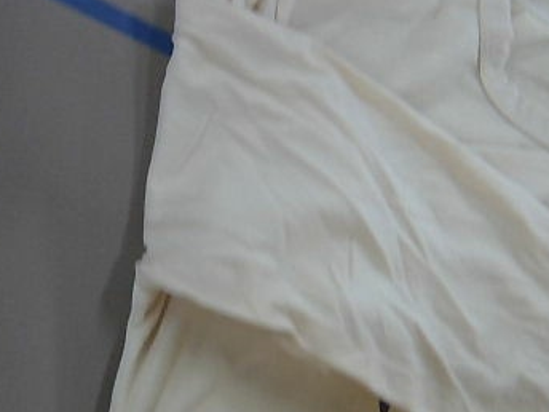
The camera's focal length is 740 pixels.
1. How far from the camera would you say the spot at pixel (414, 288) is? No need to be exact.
349 mm
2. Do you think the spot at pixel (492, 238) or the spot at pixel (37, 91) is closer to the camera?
the spot at pixel (37, 91)
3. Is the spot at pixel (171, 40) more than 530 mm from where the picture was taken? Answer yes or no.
no
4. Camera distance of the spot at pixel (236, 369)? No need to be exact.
325 mm
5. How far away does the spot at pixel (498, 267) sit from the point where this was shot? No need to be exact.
373 mm
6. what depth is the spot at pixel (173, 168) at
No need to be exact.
327 mm
